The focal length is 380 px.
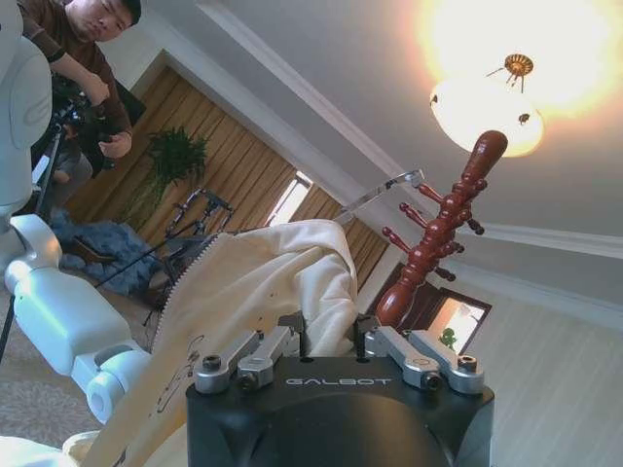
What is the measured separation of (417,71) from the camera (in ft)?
8.137

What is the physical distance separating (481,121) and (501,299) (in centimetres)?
336.9

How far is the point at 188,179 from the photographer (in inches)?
185.33

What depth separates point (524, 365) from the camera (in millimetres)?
3862

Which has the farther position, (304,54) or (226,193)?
(226,193)

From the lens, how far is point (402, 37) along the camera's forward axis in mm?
2288

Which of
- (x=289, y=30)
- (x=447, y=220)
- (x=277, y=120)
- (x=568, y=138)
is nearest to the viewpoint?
(x=447, y=220)

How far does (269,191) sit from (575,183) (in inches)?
146.18

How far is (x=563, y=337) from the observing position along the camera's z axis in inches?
146.25

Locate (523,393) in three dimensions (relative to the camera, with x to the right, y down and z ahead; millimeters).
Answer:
(2126, 1548, 3701)

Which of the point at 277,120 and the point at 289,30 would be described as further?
the point at 277,120

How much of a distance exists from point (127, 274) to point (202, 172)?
174.6cm

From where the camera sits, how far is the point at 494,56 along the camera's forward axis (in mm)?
2002

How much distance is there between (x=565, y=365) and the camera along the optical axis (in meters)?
3.550

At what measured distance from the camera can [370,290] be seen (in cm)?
560.4

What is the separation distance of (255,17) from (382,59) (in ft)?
3.989

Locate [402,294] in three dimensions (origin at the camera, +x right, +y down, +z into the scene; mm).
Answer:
(270, 164, 1071)

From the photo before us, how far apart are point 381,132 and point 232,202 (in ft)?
7.786

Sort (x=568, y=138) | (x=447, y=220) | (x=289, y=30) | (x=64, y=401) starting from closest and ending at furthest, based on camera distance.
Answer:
(x=447, y=220) < (x=64, y=401) < (x=568, y=138) < (x=289, y=30)

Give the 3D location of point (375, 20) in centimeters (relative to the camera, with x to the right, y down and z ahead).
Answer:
(41.8, -131.0, 230.0)

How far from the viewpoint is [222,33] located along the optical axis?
3432 mm

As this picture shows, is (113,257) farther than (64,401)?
Yes

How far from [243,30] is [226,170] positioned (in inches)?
81.66
